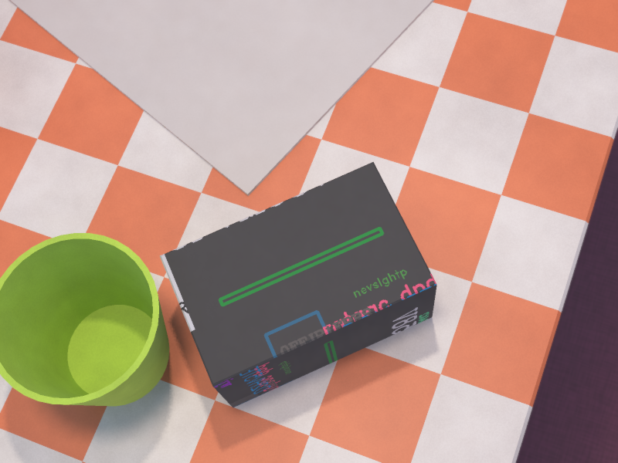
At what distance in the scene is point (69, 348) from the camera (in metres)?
0.531

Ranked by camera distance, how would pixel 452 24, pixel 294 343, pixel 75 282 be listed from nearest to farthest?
pixel 294 343 → pixel 75 282 → pixel 452 24

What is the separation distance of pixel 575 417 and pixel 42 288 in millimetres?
771

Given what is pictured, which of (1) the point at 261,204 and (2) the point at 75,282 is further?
(1) the point at 261,204

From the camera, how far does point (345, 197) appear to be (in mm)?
484

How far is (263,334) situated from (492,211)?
16.1 cm

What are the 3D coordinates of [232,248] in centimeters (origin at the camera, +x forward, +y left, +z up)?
(48.0, 3.8, -0.8)

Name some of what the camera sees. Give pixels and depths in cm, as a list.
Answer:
- box [300,285]: 47.0 cm

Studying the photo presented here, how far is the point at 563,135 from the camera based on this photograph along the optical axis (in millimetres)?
554

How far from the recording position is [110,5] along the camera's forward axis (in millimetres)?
608

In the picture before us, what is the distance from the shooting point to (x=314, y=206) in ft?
1.587

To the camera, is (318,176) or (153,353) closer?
(153,353)

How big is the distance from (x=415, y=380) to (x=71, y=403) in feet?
0.595

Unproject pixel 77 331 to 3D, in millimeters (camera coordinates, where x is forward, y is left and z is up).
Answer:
(534, 129, -56)

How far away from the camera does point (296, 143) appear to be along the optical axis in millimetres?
564

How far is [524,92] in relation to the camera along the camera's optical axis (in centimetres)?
56.6

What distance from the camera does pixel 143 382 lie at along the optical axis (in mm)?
485

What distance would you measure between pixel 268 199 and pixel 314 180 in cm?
2.9
